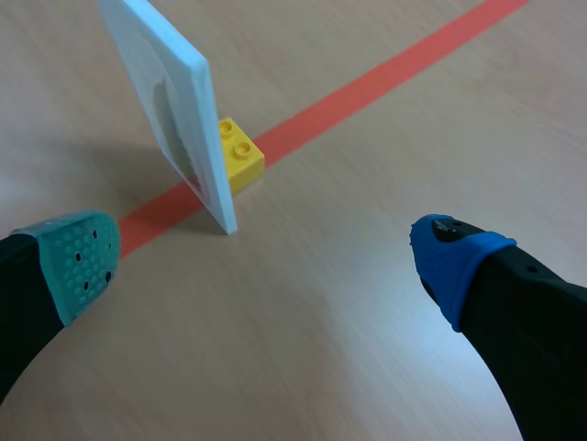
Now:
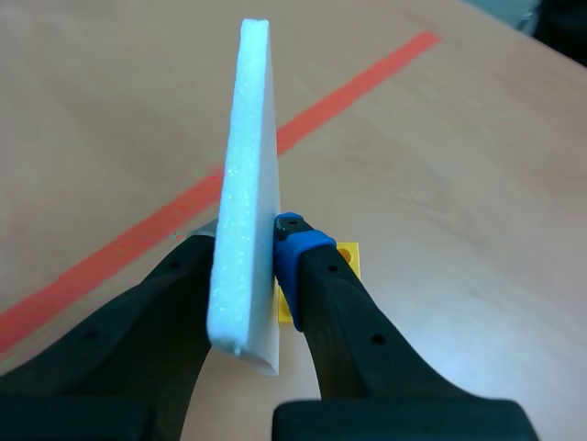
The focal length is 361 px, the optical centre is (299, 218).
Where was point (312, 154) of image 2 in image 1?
[453, 75]
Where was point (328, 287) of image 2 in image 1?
on the gripper
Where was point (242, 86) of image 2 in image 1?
moved
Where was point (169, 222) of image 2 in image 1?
[299, 134]
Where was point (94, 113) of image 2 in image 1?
[218, 12]
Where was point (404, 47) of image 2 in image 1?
out of view
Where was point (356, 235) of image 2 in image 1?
[501, 168]
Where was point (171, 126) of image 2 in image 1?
[298, 31]
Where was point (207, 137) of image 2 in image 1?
[337, 46]
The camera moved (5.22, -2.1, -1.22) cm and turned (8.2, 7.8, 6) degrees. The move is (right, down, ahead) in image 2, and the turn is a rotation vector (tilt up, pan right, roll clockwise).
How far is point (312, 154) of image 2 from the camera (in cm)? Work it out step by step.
Match in image 1: (453, 75)
Lens distortion: small
With the camera's turn undone = (453, 75) rotated by (-8.2, -7.8, -6) degrees = (381, 125)
Shift in x = 381 - 312 = 69 px
Pixels from centre = 381 - 299 = 82 px
Depth = (focal length * move right - pixels from centre * move ahead) / shift = (361 * 5.22 - 82 * (-1.22)) / 69 = (1884.42 - (-100.04)) / 69 = 1984.46 / 69 = 28.8 cm
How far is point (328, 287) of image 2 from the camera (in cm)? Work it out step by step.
Match in image 1: it moves with the camera, so can't triangulate
Depth by eye: about 8.3 cm
